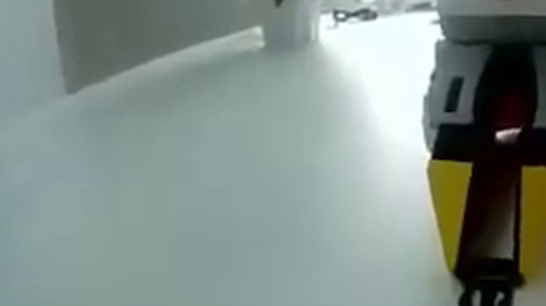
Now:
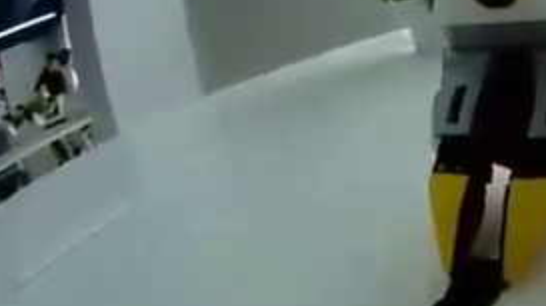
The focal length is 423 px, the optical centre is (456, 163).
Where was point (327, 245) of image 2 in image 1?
[141, 243]
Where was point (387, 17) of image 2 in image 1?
[239, 13]
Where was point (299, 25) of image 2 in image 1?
[163, 22]
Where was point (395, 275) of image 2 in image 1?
[196, 270]
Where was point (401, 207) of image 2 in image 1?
[213, 202]
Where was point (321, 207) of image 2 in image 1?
[142, 205]
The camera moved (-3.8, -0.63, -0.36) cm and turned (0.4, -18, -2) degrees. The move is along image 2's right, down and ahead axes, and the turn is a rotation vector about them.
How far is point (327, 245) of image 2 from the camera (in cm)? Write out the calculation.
Match in image 1: (141, 243)
Lens distortion: too large to triangulate
Depth: about 24.1 cm
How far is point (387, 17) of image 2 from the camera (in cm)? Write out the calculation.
Match in image 1: (239, 13)
Lens distortion: too large to triangulate
Depth: about 231.2 cm
